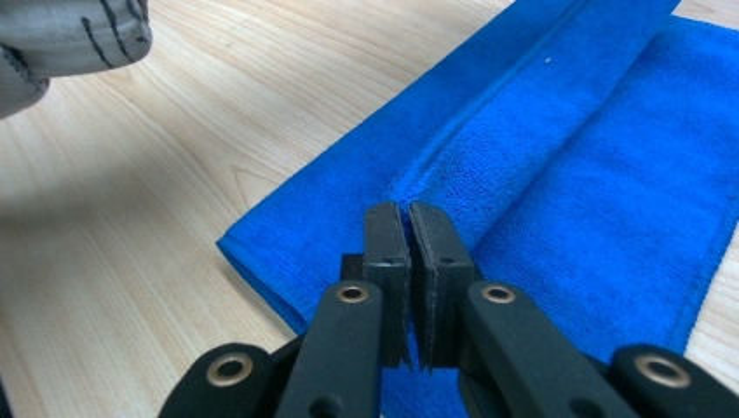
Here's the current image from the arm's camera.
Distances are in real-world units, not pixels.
The direct distance between pixel (447, 171) and pixel (464, 211) works out to 0.016 meters.
As the crow flies, pixel (684, 208) to pixel (305, 215) is 0.165 meters.
From the lens, pixel (122, 72) is about 0.282 meters away.
Seen from the camera, of pixel (143, 114) and pixel (464, 211) the further one is pixel (143, 114).
